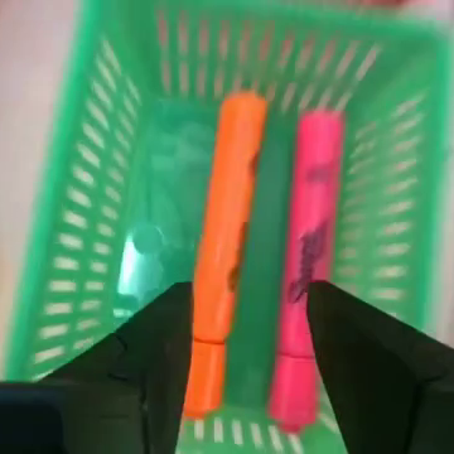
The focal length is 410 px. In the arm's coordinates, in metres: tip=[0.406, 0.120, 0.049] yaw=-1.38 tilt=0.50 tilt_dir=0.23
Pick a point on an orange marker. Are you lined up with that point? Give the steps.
Orange marker: at (225, 240)
Going straight down, the gripper lands at: (245, 299)
Offset right in the image ≈ -0.008 m
Offset up in the image ≈ 0.022 m
Image right, in the arm's axes = (cos(yaw), sin(yaw)) = (cos(-1.38), sin(-1.38)) = (0.190, -0.982)
Image up, in the arm's axes = (-sin(yaw), cos(yaw)) = (0.982, 0.190)
Move = offset right × image right + offset up × image up = -0.008 × (0.190, -0.982) + 0.022 × (0.982, 0.190) = (0.020, 0.012) m
Goal = tip + move = (0.406, 0.120) + (0.020, 0.012) = (0.426, 0.132) m
Distance to move = √(0.020² + 0.012²) = 0.023 m
Lined up (within 0.02 m)? 0.023 ≥ 0.02, so no
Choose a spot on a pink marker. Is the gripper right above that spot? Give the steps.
Pink marker: at (307, 252)
Going straight down, the gripper lands at: (245, 299)
Offset right in the image ≈ 0.022 m
Offset up in the image ≈ 0.017 m
Image right, in the arm's axes = (cos(yaw), sin(yaw)) = (cos(-1.38), sin(-1.38)) = (0.190, -0.982)
Image up, in the arm's axes = (-sin(yaw), cos(yaw)) = (0.982, 0.190)
Move = offset right × image right + offset up × image up = 0.022 × (0.190, -0.982) + 0.017 × (0.982, 0.190) = (0.021, -0.018) m
Goal = tip + move = (0.406, 0.120) + (0.021, -0.018) = (0.427, 0.102) m
Distance to move = √(0.021² + (-0.018)²) = 0.028 m
Lined up (within 0.02 m)? 0.028 ≥ 0.02, so no
